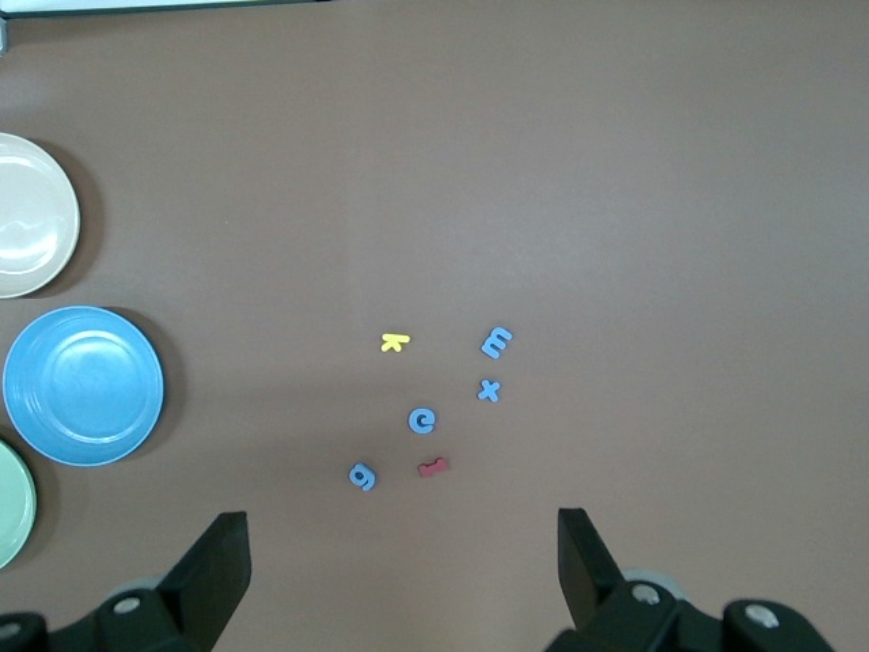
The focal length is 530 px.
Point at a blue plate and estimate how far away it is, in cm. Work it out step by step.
Position in the image: (83, 374)
Endpoints: (83, 307), (83, 465)
Size in pixels = 465 - 307 = 158 px
True size ≈ 19.6 cm
Depth = focal length * true size / size in pixels = 530 * 19.6 / 158 = 65.7 cm
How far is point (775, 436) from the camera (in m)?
0.652
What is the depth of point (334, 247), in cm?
64.9
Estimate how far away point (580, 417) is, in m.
0.656
